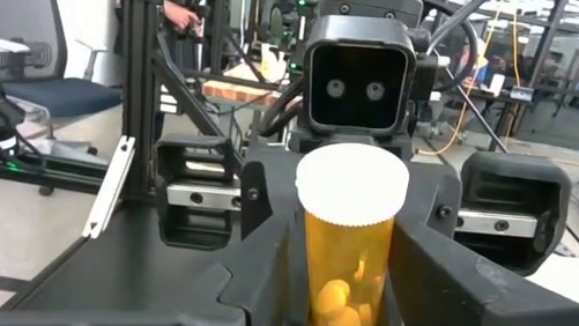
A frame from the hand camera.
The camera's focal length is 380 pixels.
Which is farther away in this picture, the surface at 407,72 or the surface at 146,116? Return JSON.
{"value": "surface at 146,116"}
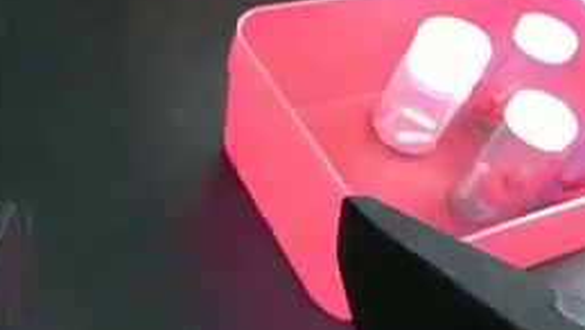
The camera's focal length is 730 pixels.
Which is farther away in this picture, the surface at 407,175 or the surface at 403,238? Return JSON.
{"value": "surface at 407,175"}
